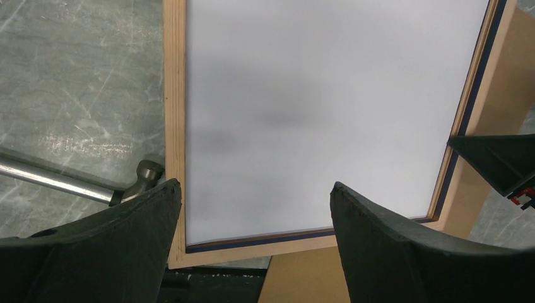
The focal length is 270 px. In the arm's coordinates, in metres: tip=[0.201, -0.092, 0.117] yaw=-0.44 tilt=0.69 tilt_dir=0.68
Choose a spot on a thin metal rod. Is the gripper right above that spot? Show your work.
Thin metal rod: at (16, 170)
Going straight down, the gripper lands at: (222, 143)
Error right in the image: about -0.154 m
Error up in the image: about -0.012 m
Image right, in the arm's axes = (cos(yaw), sin(yaw)) = (cos(-0.44), sin(-0.44)) = (0.905, -0.426)
Image up, in the arm's axes = (-sin(yaw), cos(yaw)) = (0.426, 0.905)
Move = error right * image right + error up * image up = -0.154 * (0.905, -0.426) + (-0.012) * (0.426, 0.905) = (-0.144, 0.055) m
New position = tip + move = (0.201, -0.092) + (-0.144, 0.055) = (0.057, -0.037) m
Length of the move = sqrt((-0.144)^2 + 0.055^2) = 0.154 m
Lined up (within 0.02 m)? 0.154 >= 0.02, so no
